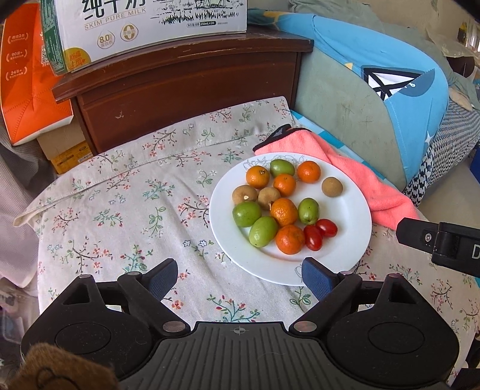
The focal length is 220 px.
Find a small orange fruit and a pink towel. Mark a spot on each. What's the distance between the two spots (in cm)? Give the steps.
Small orange fruit: pixel (290, 237), depth ≈ 22.4 cm
Pink towel: pixel (389, 205), depth ≈ 25.9 cm
Gap across the image ≈ 15.6 cm
Depth gap = 25.9 − 22.4 = 3.5 cm
Total distance = √(gap across the image² + depth gap²) = √(15.6² + 3.5²) = 16.0 cm
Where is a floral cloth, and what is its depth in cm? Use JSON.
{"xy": [132, 207], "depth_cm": 28.5}
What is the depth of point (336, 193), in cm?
27.4
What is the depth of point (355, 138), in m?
0.384
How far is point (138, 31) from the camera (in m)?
0.258
